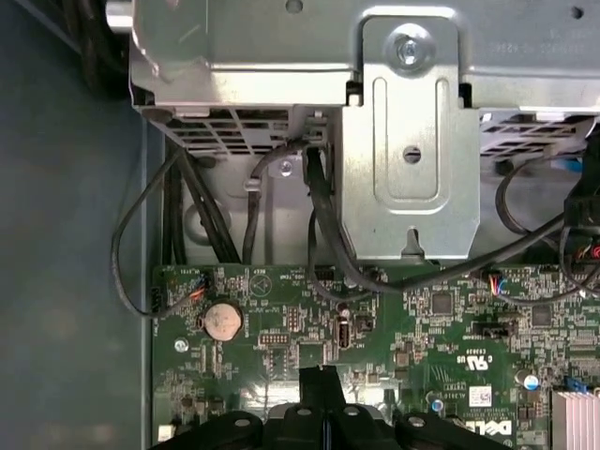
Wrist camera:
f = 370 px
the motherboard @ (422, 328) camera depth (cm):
20.9
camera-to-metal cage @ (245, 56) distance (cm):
12.7
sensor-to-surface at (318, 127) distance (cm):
14.9
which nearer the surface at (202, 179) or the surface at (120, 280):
surface at (120, 280)
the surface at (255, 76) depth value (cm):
12.9
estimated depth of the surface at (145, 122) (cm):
19.9
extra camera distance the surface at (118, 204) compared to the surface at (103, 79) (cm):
3.1
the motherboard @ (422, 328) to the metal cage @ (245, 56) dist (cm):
16.7
